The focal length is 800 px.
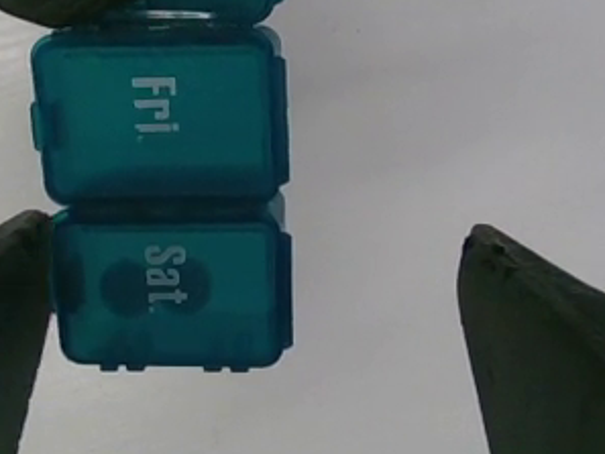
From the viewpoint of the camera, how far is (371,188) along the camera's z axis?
299 millimetres

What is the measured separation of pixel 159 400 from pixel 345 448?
7.6 centimetres

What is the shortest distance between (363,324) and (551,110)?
11.0cm

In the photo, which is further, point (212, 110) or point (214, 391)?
point (214, 391)

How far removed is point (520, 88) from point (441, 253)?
0.070m

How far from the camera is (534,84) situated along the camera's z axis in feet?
1.008

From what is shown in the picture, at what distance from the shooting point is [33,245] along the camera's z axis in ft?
0.440

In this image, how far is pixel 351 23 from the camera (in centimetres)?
28.2

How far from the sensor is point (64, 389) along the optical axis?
11.22 inches

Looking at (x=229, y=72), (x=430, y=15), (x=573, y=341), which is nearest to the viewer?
(x=573, y=341)

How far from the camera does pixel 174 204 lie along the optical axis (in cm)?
12.6

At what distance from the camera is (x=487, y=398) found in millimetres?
132

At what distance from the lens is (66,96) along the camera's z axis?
0.391 ft

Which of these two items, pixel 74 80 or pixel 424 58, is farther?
pixel 424 58

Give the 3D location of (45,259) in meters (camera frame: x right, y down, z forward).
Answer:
(-0.045, 0.006, 0.139)

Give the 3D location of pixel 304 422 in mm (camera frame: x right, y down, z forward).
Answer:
(0, 74, 314)

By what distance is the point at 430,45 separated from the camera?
292mm

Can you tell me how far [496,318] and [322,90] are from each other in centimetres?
17.2

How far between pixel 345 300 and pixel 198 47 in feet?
0.657

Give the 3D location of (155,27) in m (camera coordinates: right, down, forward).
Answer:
(-0.022, -0.030, 0.118)

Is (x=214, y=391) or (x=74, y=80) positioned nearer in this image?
(x=74, y=80)

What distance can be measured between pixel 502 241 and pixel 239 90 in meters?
0.050

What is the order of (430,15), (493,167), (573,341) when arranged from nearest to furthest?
(573,341)
(430,15)
(493,167)
